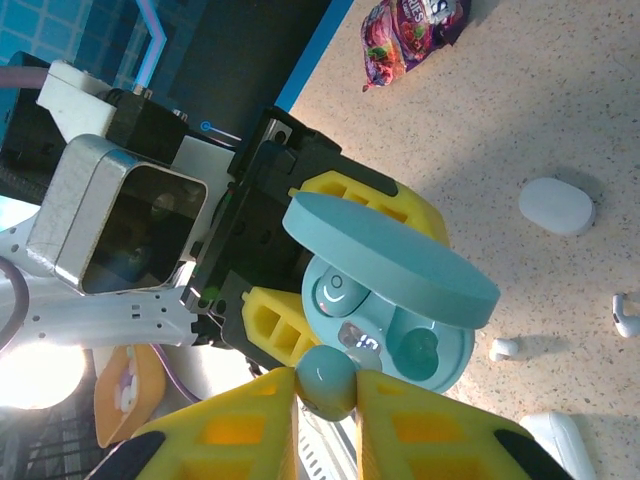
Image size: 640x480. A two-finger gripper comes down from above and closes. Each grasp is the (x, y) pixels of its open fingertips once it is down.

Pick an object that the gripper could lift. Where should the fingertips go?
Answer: [[515, 188], [618, 225]]

